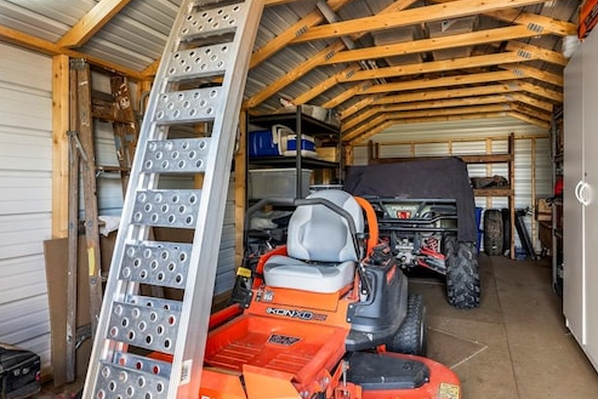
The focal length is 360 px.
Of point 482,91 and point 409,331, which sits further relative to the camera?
point 482,91

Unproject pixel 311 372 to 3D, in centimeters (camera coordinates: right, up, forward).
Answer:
(6, -81, 177)

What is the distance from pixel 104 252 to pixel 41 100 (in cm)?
131

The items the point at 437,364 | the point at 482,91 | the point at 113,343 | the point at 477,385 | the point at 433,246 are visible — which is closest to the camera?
the point at 113,343

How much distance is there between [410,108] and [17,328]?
677cm

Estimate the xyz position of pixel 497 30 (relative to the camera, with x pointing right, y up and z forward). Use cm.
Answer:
(213, 181, 376)

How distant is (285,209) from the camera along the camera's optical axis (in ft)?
17.7

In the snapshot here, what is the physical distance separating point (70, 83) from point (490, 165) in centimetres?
788

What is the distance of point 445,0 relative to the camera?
3.97 meters

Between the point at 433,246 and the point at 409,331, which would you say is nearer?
the point at 409,331

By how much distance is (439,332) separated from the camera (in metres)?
3.67

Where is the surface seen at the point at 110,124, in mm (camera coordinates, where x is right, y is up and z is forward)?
(-1731, 700, 3361)

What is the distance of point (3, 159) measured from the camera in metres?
2.58

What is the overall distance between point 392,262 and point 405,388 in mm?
919

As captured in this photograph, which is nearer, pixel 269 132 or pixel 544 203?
pixel 269 132

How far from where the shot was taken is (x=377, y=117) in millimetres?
8104

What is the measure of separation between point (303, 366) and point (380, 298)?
2.37ft

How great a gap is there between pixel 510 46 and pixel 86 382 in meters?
5.51

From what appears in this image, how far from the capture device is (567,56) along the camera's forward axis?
3395mm

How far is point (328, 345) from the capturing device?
7.00ft

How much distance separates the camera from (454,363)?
3.05m

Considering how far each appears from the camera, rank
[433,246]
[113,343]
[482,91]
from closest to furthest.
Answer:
1. [113,343]
2. [433,246]
3. [482,91]

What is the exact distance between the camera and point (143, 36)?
3.15 m
